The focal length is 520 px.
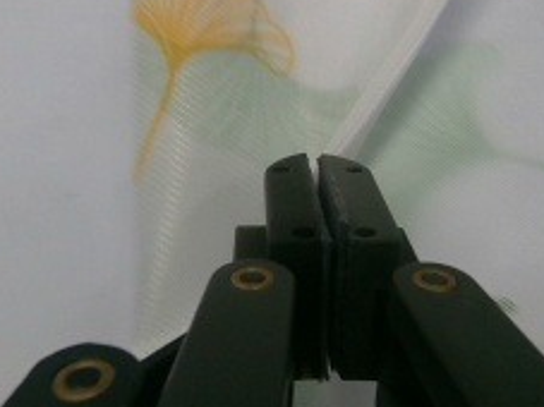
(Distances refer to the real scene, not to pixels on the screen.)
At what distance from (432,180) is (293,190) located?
0.03 meters

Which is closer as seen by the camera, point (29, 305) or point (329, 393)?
point (329, 393)

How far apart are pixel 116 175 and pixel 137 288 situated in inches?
1.25

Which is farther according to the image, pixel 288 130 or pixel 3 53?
pixel 3 53

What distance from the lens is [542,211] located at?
11.3 centimetres

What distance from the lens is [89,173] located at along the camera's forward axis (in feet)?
0.45

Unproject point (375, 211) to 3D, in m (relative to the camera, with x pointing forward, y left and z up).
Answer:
(0.086, -0.017, -0.001)

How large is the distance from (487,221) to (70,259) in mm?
98

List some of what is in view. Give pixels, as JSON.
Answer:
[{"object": "mesh", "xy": [394, 82]}]

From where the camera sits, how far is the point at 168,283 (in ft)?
0.36

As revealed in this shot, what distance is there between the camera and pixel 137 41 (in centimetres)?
14.7

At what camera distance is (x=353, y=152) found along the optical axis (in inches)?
4.53

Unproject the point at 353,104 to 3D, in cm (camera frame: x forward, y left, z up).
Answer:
(12.0, -1.9, 2.3)

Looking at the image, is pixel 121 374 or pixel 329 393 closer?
pixel 121 374

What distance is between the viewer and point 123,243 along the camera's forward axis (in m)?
0.13

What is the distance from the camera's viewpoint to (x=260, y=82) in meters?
0.12

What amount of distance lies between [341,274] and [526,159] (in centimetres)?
6.5

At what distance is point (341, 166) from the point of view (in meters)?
0.10
